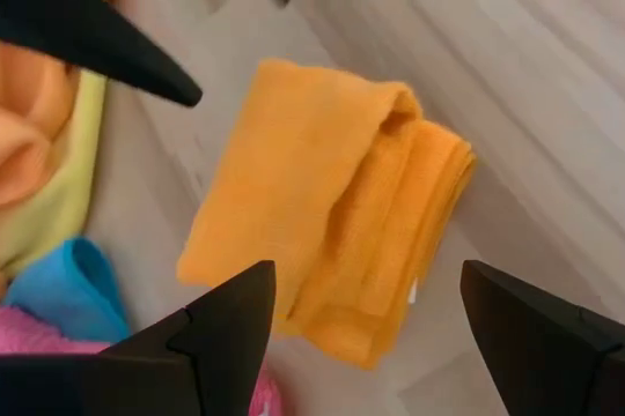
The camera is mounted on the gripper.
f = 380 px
Is the gripper currently to the right of the pink microfiber towel located at column 8, row 333, so that it must move left? Yes
In tool terms, how much left/right and up/down until the tool tip points at the orange towel located at column 21, row 82 in cm? Round it. Use a full sentence. The in-plane displacement between the gripper axis and the orange towel located at column 21, row 82 amounts to 21 centimeters left and 5 centimeters up.
How much approach distance remains between the fingertips and the pink microfiber towel located at column 8, row 333 in cm? Round it. Use a full sentence. Looking down the gripper's axis, the fingertips are behind the pink microfiber towel located at column 8, row 333 by 5 centimeters.
Along the hand's up/down axis, how far is the pink microfiber towel located at column 8, row 333 from the gripper's pointing line in cm? Round it. Use a full sentence. In tool coordinates, the vertical delta from the gripper's pointing axis to the pink microfiber towel located at column 8, row 333 is 6 centimeters down.
What's the depth of the orange towel located at column 21, row 82 in this frame in cm? Round it. Use a full sentence. In camera coordinates, the orange towel located at column 21, row 82 has a depth of 23 centimeters.
